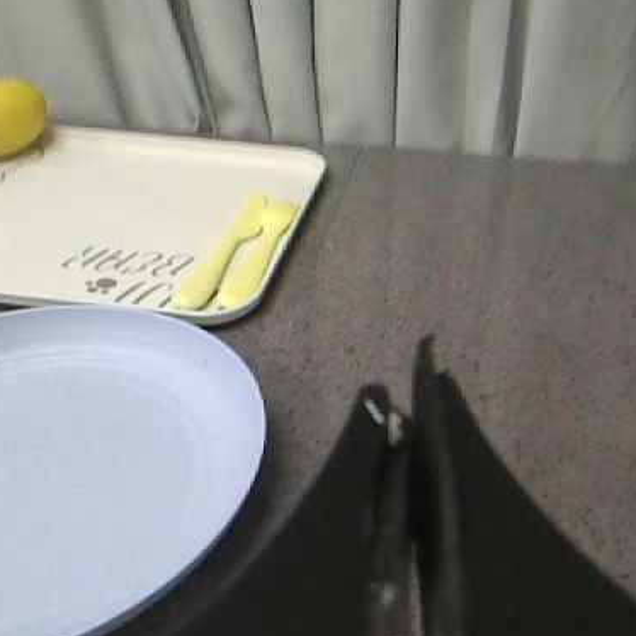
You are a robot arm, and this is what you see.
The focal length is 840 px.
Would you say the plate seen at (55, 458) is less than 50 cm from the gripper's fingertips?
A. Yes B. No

A

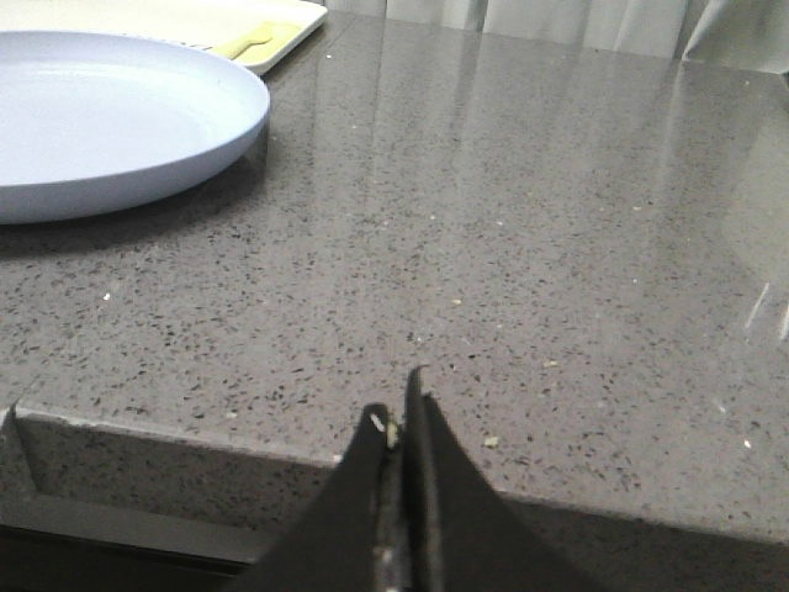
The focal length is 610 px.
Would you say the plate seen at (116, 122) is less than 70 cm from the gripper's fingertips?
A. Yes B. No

A

